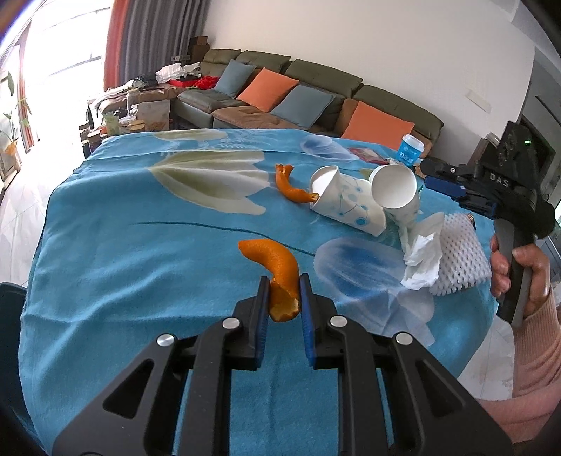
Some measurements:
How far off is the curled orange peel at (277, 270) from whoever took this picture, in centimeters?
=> about 12 cm
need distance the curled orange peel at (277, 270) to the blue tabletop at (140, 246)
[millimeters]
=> about 108 mm
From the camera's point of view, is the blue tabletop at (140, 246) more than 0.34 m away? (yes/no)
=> no
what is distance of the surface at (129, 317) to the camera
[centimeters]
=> about 10 cm
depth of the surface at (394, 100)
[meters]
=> about 1.28 m
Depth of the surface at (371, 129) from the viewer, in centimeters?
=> about 128 cm
